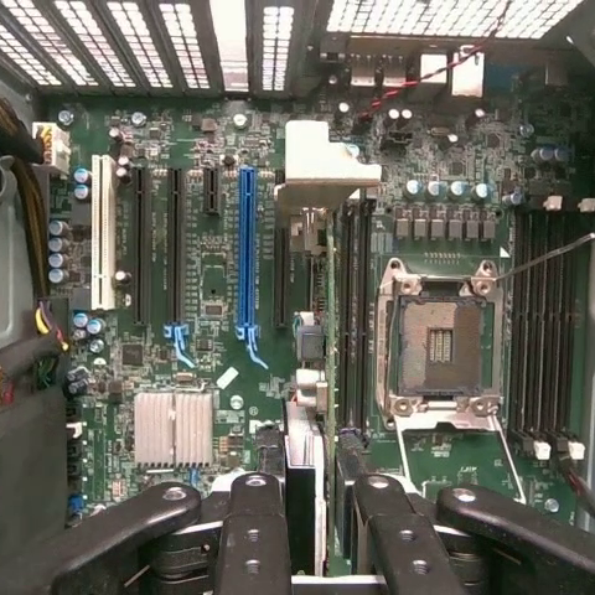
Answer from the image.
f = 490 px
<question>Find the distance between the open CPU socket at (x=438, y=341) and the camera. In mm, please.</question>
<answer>Approximately 290 millimetres</answer>
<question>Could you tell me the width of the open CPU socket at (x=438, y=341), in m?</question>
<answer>Approximately 0.077 metres</answer>
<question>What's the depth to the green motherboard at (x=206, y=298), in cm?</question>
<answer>Approximately 28.6 centimetres</answer>
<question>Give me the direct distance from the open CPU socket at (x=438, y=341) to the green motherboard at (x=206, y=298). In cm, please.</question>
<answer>Approximately 14.0 centimetres</answer>
